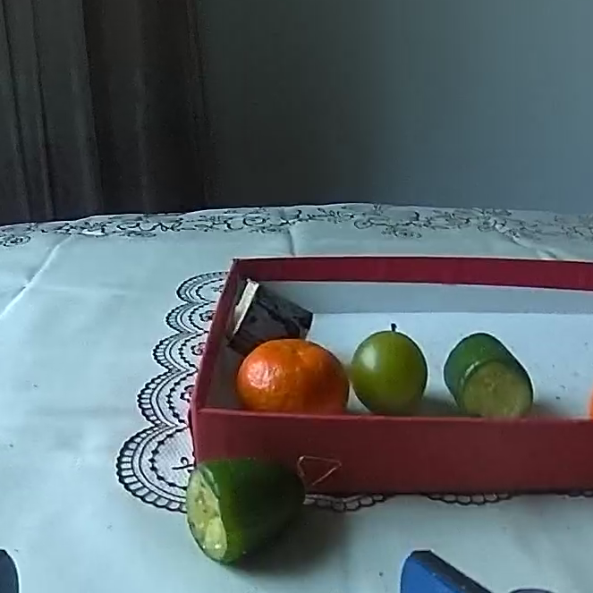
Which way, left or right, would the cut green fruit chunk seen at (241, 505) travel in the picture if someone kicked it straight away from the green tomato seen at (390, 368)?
Left
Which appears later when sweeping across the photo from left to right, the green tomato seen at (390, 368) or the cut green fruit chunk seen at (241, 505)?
The green tomato
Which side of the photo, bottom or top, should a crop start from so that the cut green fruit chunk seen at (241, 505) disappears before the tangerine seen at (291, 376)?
Bottom
